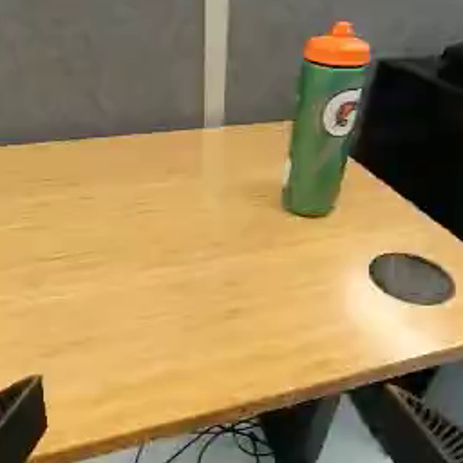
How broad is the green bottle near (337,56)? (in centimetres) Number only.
7.1
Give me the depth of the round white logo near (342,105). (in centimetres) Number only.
49.0
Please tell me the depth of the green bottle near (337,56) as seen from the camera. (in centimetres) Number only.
45.9
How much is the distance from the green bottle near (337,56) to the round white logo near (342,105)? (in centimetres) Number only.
5.2
